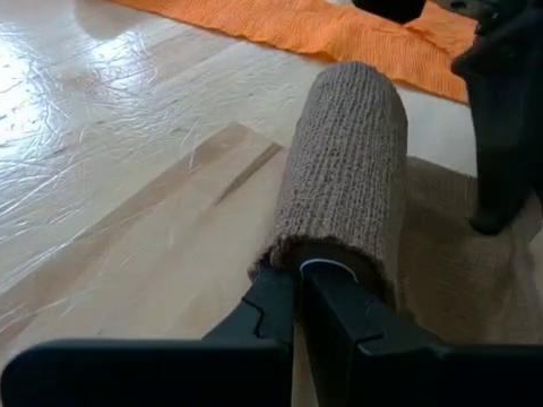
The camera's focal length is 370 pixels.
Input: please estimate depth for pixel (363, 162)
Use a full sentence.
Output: Pixel (363, 162) is at a depth of 11.8 centimetres.
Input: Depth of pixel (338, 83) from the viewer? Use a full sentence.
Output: Pixel (338, 83) is at a depth of 14.7 centimetres.
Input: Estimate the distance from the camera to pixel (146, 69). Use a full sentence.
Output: From the look of it, pixel (146, 69) is 19.1 centimetres from the camera.
